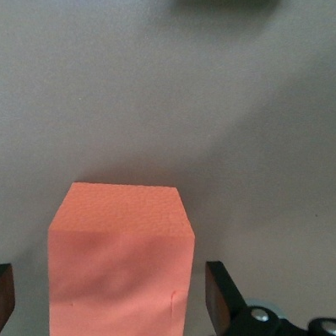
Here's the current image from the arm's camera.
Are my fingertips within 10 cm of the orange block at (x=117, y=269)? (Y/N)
Y
